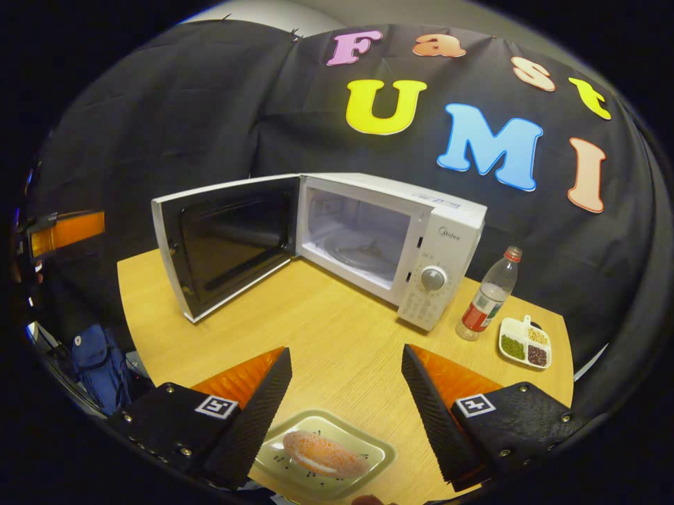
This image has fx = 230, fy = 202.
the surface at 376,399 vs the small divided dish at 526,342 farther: The small divided dish at 526,342
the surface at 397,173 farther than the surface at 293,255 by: 19.0 cm
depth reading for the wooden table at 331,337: 35.4 cm
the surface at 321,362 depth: 30.2 cm
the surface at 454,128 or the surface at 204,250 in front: The surface at 204,250
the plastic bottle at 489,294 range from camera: 30.9 cm
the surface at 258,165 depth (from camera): 100.2 cm
